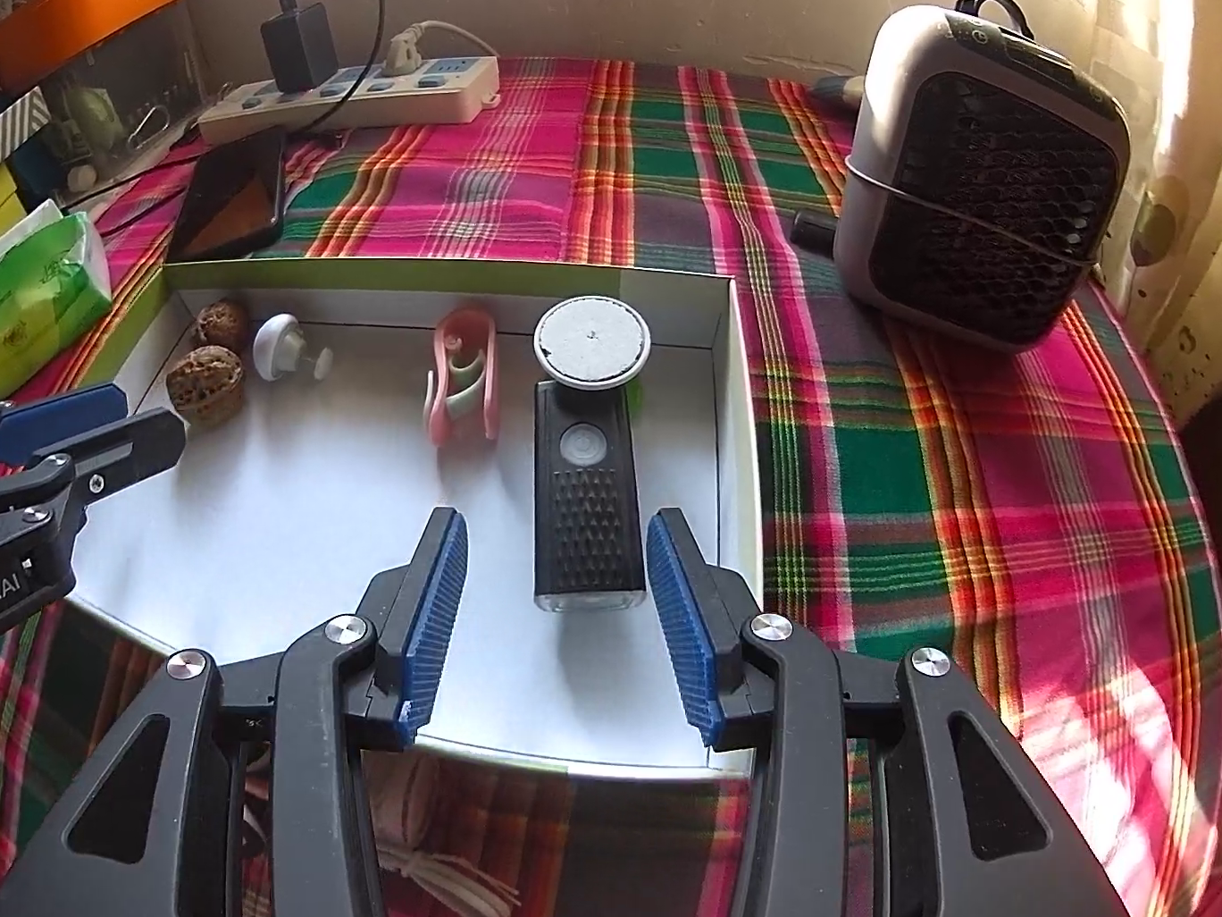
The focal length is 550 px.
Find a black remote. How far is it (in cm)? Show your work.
Pixel: (588, 505)
Edge pixels: (535, 496), (637, 496)
Apparent size = 637 - 535 = 102 px
Real size ≈ 2.6 cm
Depth = focal length × real size / apparent size = 550 × 2.6 / 102 = 14.0 cm
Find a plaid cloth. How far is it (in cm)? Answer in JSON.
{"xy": [1009, 513], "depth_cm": 14.5}
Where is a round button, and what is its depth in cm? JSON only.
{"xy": [582, 445], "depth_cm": 14.7}
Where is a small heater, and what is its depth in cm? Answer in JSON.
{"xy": [990, 155], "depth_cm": 13.1}
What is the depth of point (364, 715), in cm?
6.4
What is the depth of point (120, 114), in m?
0.36
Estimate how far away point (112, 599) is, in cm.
13.7
